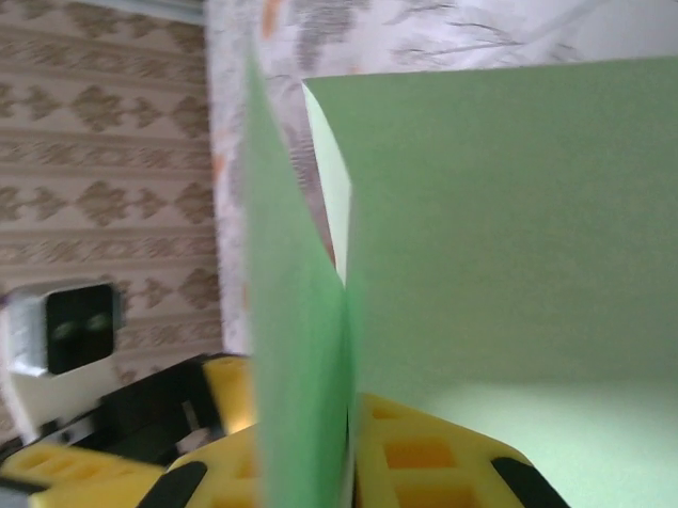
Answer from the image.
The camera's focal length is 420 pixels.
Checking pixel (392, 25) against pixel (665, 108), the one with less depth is pixel (665, 108).
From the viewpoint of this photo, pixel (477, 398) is 5.7in away.
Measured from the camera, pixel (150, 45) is 25.3in away.
